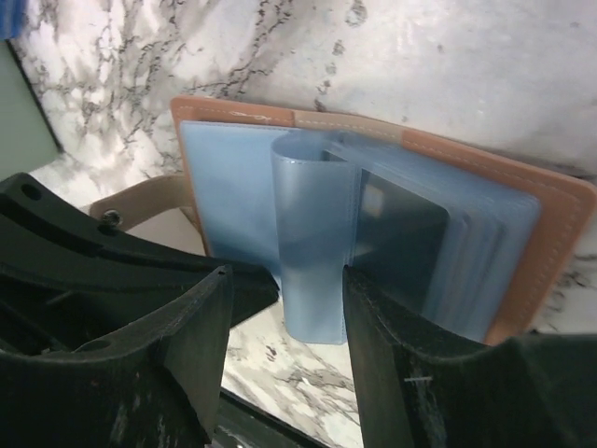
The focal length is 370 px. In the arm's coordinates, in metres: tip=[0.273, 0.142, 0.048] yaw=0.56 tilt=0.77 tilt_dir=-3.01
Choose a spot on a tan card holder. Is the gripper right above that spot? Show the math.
Tan card holder: at (569, 198)
Going straight down, the gripper lands at: (303, 262)
Gap right in the picture ≈ 0.079 m
Gap up in the picture ≈ 0.050 m
Picture right, in the arm's axes = (cos(yaw), sin(yaw)) = (cos(0.56), sin(0.56)) = (0.847, 0.531)
Picture up, in the arm's axes = (-sin(yaw), cos(yaw)) = (-0.531, 0.847)
Move = gap right * picture right + gap up * picture up = 0.079 * (0.847, 0.531) + 0.050 * (-0.531, 0.847) = (0.040, 0.084) m
New position = tip + move = (0.273, 0.142) + (0.040, 0.084) = (0.313, 0.226) m
Length of the move = sqrt(0.040^2 + 0.084^2) = 0.093 m
Lined up (within 0.02 m)? 0.093 >= 0.02, so no
